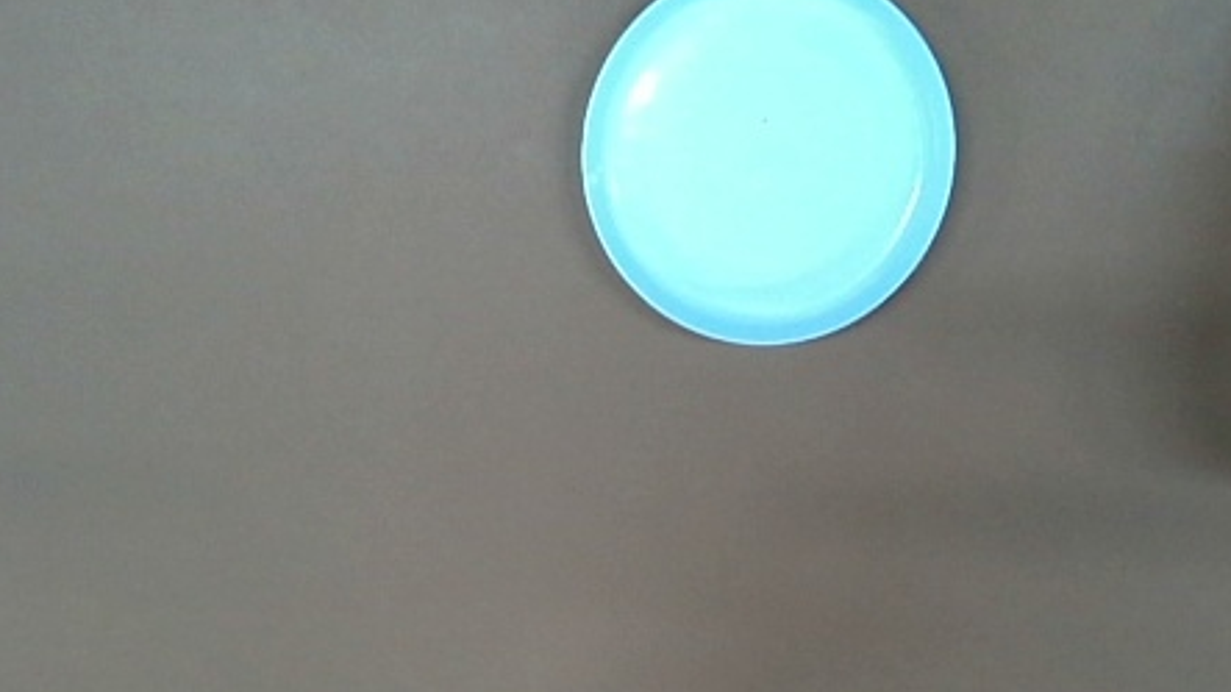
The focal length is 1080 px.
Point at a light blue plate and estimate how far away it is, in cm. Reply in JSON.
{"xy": [768, 140], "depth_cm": 54.5}
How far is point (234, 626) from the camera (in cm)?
65.1
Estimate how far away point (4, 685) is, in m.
0.67
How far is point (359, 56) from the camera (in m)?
0.55
